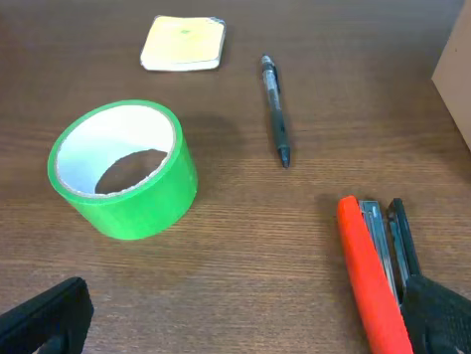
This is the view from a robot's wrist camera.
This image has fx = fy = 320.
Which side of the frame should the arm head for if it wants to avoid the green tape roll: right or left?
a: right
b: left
a: right
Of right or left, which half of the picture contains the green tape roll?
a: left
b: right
a: left
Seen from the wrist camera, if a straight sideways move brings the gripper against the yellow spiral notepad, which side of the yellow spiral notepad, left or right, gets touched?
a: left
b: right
b: right
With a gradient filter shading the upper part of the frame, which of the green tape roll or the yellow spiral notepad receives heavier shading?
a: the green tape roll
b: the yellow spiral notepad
b: the yellow spiral notepad
